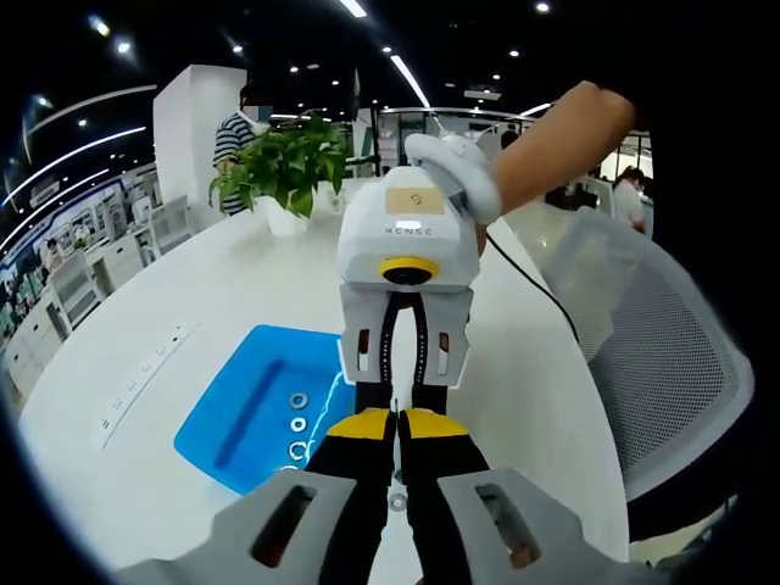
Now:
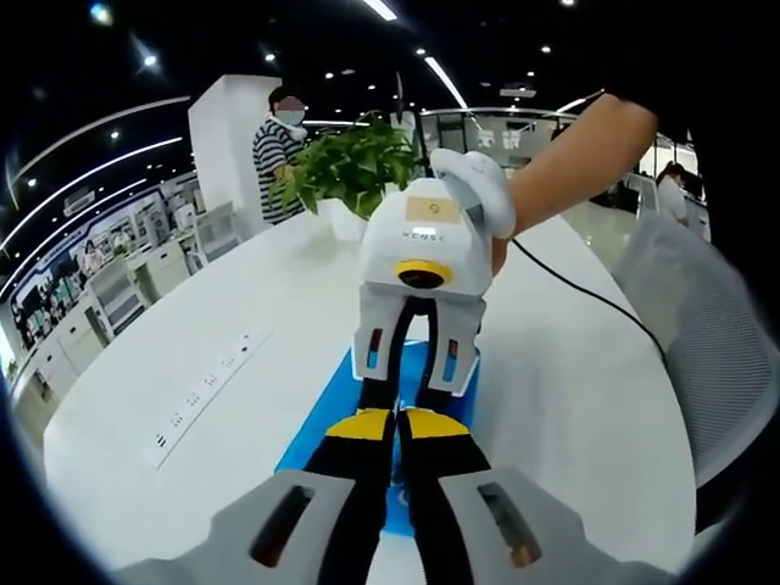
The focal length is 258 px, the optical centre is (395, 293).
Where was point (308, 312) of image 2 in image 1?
[232, 305]
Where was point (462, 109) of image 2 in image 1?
[425, 108]
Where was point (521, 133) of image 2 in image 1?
[483, 134]
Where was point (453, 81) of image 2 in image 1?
[418, 80]
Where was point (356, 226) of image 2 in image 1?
[290, 222]
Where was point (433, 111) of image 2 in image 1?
[395, 109]
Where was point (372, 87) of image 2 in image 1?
[335, 82]
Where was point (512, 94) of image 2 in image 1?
[476, 96]
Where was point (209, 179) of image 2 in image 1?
[167, 171]
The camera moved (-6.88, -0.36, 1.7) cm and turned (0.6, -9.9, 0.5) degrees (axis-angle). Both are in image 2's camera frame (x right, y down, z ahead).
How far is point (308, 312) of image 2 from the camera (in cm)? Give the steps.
In image 1: (232, 305)
Lens distortion: too large to triangulate
Estimated depth ≈ 40.5 cm
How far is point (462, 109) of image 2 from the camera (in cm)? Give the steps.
In image 1: (425, 108)
Lens distortion: too large to triangulate
Estimated depth ≈ 459.7 cm
